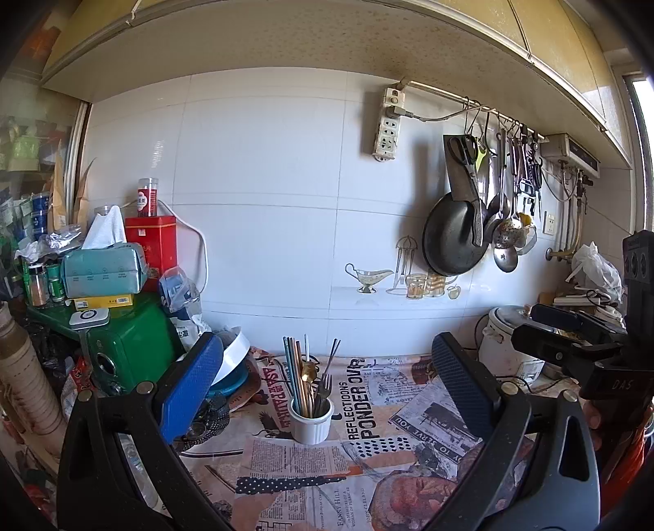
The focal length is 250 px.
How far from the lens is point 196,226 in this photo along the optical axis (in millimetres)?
586

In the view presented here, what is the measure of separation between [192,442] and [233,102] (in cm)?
80.5

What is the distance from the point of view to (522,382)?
1.661 ft

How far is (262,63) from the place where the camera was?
0.482m

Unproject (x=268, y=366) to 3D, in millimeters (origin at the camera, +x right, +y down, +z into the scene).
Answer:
(-172, 299, 671)

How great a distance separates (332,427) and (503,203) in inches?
28.46

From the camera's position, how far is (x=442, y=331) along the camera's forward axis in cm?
72.5

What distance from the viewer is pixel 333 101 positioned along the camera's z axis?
545 mm

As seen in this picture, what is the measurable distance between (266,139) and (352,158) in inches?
8.63

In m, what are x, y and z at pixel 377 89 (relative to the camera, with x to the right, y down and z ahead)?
(0.132, -0.461, 0.544)

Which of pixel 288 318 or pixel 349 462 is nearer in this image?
pixel 349 462

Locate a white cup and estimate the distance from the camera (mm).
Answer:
(310,420), 406 mm

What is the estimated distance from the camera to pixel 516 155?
524 millimetres

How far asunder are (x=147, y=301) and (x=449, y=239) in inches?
29.00

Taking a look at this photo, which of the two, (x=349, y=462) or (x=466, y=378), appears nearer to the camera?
(x=466, y=378)

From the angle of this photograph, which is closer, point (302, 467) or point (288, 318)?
point (302, 467)

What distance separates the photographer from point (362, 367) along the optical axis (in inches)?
28.20

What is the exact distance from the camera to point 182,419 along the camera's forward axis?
69 mm
